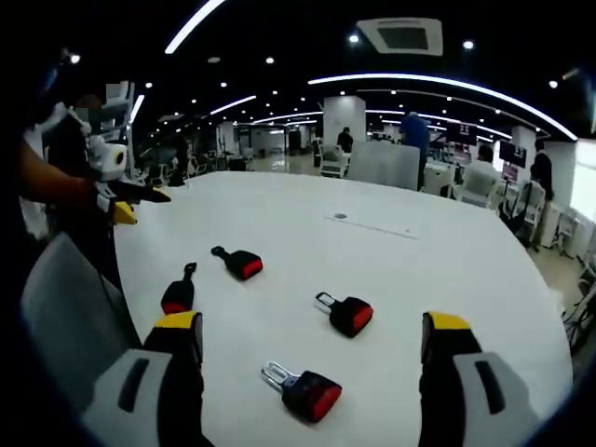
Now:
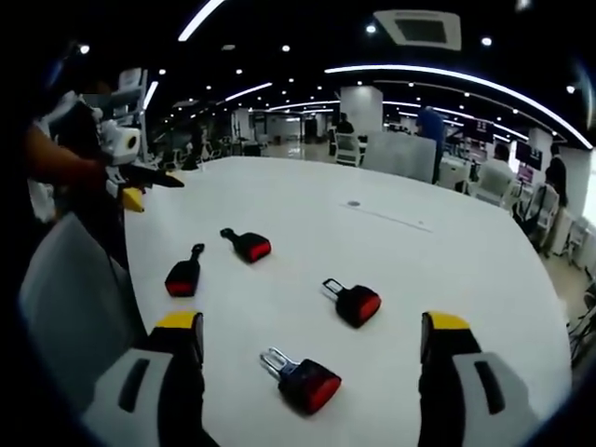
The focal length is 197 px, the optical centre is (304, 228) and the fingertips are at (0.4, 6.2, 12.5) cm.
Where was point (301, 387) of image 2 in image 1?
[303, 398]
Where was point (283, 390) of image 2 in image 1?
[286, 402]
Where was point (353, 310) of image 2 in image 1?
[347, 321]
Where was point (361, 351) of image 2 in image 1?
[357, 360]
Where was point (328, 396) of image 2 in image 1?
[329, 404]
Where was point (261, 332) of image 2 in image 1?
[258, 347]
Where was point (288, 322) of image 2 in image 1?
[284, 337]
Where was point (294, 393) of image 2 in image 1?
[297, 404]
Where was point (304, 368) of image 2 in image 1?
[304, 379]
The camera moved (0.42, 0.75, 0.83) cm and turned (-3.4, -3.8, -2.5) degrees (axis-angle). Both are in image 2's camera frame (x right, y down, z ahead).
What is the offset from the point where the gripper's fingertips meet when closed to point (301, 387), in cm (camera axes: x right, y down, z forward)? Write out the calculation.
Match in image 1: (303, 398)
Lens distortion: too large to triangulate
Depth by eye ~ 13.7 cm
Right of the camera ~ -0.3 cm
Down from the camera ~ 14.5 cm
From the fingertips = (right, down, depth) - fingertips = (-0.3, 14.5, 13.7) - (0.4, 6.2, 12.5) = (-0.7, 8.3, 1.2) cm
Between the fingers? no
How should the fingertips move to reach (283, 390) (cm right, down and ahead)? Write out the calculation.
Match in image 1: (286, 402)
Lens distortion: too large to triangulate
Depth by eye ~ 14.1 cm
Right of the camera ~ -2.0 cm
Down from the camera ~ 15.5 cm
From the fingertips = (right, down, depth) - fingertips = (-2.0, 15.5, 14.1) - (0.4, 6.2, 12.5) = (-2.4, 9.3, 1.6) cm
Between the fingers? no
